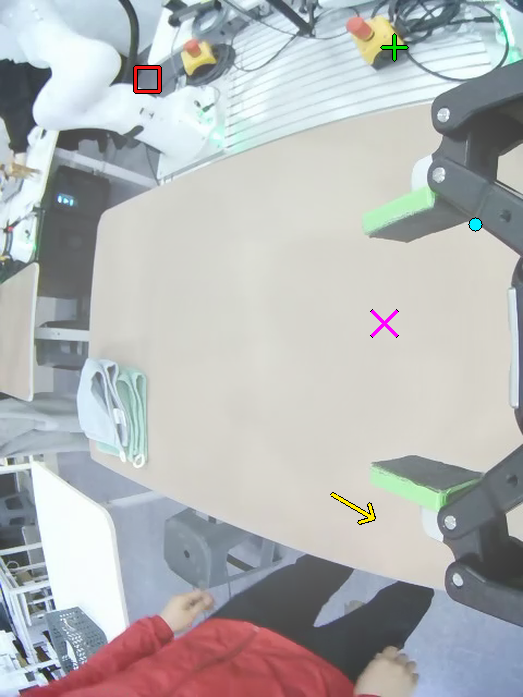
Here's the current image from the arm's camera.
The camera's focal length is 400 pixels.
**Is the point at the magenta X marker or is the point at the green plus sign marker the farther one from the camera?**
point at the green plus sign marker

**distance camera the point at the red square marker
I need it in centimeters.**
237.5

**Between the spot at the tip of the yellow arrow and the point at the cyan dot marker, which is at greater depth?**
spot at the tip of the yellow arrow

